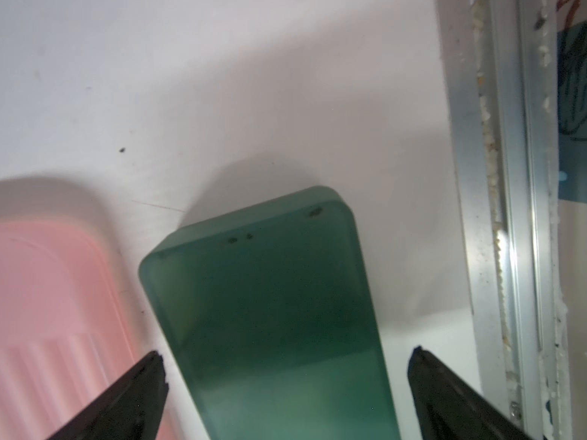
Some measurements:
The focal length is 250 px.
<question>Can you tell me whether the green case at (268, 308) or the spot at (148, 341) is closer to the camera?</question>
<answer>The green case at (268, 308) is nearer.</answer>
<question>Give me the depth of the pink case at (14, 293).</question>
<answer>The pink case at (14, 293) sits about 9.1 cm away.</answer>
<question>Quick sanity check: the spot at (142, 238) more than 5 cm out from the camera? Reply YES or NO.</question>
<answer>YES</answer>
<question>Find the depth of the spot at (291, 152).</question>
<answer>Estimated at 9.3 cm.</answer>
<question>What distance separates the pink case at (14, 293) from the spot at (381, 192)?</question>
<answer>Estimated: 14.3 cm.</answer>
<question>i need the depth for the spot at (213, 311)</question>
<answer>8.0 cm or so.</answer>
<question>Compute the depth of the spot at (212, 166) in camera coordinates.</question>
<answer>Depth: 9.2 cm.</answer>
